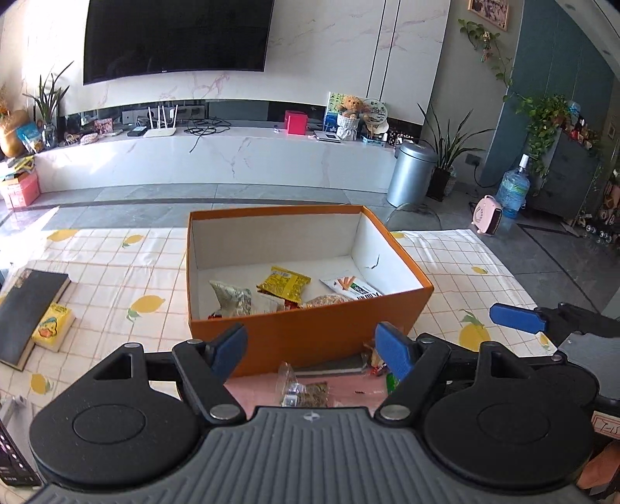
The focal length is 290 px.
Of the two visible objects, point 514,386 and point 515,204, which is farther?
point 515,204

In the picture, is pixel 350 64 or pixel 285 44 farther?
pixel 350 64

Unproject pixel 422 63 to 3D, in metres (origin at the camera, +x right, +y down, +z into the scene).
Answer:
(0.772, -1.357, 1.566)

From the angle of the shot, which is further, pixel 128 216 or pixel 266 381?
pixel 128 216

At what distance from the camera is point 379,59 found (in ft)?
5.029

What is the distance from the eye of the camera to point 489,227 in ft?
5.378

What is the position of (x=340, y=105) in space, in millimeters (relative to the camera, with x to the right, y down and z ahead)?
(189, -993, 1676)

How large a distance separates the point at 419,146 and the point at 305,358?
64.70 inches

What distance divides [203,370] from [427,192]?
7.217ft

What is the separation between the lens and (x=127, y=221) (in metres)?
1.240

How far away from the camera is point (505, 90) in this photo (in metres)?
1.712

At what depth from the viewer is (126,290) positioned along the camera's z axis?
40.0cm

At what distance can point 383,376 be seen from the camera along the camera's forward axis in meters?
0.360

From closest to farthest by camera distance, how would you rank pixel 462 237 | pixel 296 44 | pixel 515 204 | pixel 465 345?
1. pixel 465 345
2. pixel 462 237
3. pixel 296 44
4. pixel 515 204

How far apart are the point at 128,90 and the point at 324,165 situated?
4.621 ft

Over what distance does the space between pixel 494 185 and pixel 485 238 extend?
1043mm

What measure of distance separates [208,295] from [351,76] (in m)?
1.751

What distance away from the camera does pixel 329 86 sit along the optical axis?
1.622m

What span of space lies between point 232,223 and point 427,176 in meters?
1.499

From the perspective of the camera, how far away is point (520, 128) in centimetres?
191.8

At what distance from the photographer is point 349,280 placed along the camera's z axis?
0.482m

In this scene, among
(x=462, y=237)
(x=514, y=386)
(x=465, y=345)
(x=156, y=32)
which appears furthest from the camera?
(x=156, y=32)

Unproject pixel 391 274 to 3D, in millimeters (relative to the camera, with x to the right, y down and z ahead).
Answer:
(124, 24, 433)
